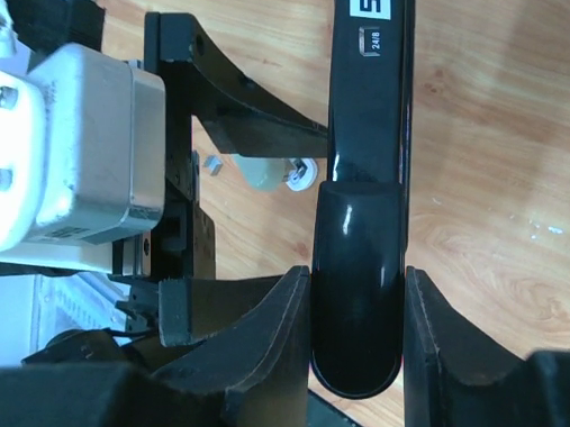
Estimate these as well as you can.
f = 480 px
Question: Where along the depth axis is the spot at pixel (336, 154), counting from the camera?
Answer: about 14.6 cm

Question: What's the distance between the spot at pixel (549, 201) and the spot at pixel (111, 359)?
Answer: about 36.4 cm

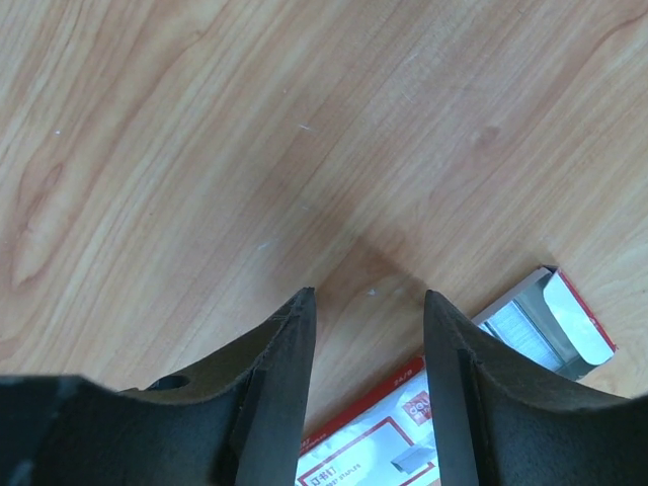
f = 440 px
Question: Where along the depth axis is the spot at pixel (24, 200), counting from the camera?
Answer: about 15.7 cm

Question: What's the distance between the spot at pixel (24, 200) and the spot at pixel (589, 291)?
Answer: about 19.5 cm

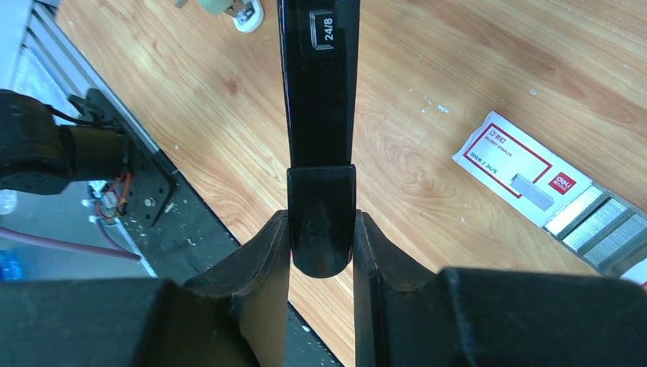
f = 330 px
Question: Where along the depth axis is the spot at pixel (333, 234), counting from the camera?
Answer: about 13.6 cm

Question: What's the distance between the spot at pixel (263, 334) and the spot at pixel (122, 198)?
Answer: about 39.6 cm

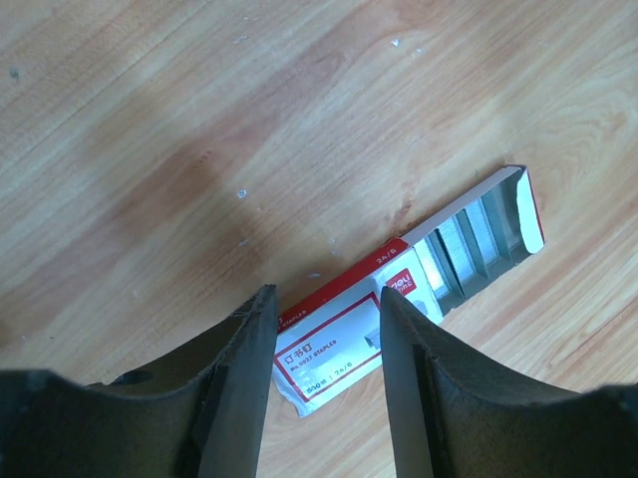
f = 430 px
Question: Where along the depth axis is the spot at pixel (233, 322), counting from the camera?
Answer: about 10.6 cm

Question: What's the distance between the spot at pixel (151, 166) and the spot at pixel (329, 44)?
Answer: about 6.5 cm

